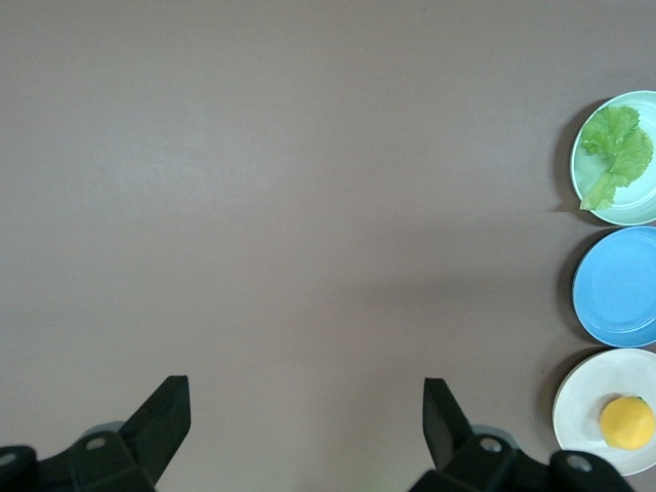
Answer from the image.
I want to know how far the point at <350, 59> is from the camera. Use mm. A rough figure will do.
=> Roughly 587 mm from the viewpoint.
If I drew a straight line from the point at <197, 146> to the empty blue plate at <615, 287>, how long would it be? Use mm. A rough figure will do.
=> They're about 705 mm apart.
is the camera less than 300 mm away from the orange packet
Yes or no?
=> I don't see any orange packet in this image.
Straight-line distance, the point at <349, 48> to the point at <404, 461>? Use mm. A rough figure will do.
=> Estimated: 684 mm.
Find the lettuce and give the pixel.
=> <615, 155>
